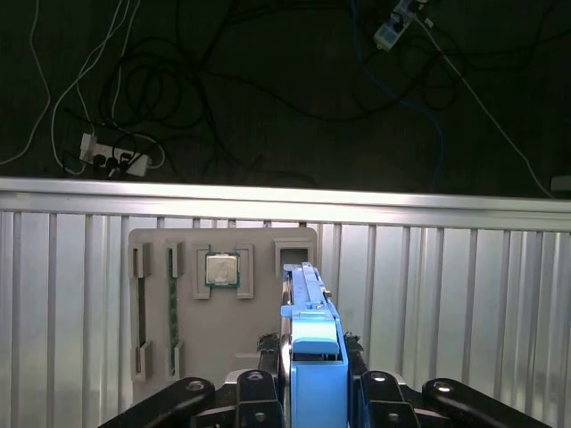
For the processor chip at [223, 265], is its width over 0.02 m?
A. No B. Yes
B. Yes
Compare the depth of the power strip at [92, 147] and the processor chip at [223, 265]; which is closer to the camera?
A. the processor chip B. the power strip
A. the processor chip
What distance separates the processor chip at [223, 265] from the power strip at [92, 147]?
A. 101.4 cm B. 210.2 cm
A. 101.4 cm
